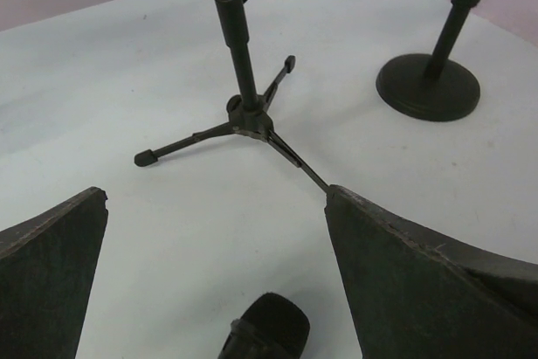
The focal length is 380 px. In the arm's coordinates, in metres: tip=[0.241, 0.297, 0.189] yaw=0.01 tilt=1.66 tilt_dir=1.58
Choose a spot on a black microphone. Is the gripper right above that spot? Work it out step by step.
Black microphone: pixel (268, 336)
Spot straight below the gripper: (227, 324)
Error right in the image ≈ 0.026 m
Error up in the image ≈ -0.012 m
Image right, in the arm's axes = (cos(yaw), sin(yaw)) = (cos(0.01), sin(0.01)) = (1.000, 0.010)
Image up, in the arm's axes = (-sin(yaw), cos(yaw)) = (-0.010, 1.000)
Move = error right · image right + error up · image up = 0.026 · (1.000, 0.010) + (-0.012) · (-0.010, 1.000) = (0.026, -0.012) m
Target = tip + move = (0.241, 0.297) + (0.026, -0.012) = (0.267, 0.285) m
Length of the move = √(0.026² + (-0.012)²) = 0.029 m
Lined up (within 0.02 m)? 0.029 ≥ 0.02, so no
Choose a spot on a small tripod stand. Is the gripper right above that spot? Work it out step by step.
Small tripod stand: pixel (230, 0)
Spot straight below the gripper: (227, 324)
Error right in the image ≈ 0.010 m
Error up in the image ≈ 0.144 m
Image right, in the arm's axes = (cos(yaw), sin(yaw)) = (cos(0.01), sin(0.01)) = (1.000, 0.010)
Image up, in the arm's axes = (-sin(yaw), cos(yaw)) = (-0.010, 1.000)
Move = error right · image right + error up · image up = 0.010 · (1.000, 0.010) + 0.144 · (-0.010, 1.000) = (0.009, 0.144) m
Target = tip + move = (0.241, 0.297) + (0.009, 0.144) = (0.250, 0.441) m
Length of the move = √(0.009² + 0.144²) = 0.144 m
Lined up (within 0.02 m)? 0.144 ≥ 0.02, so no
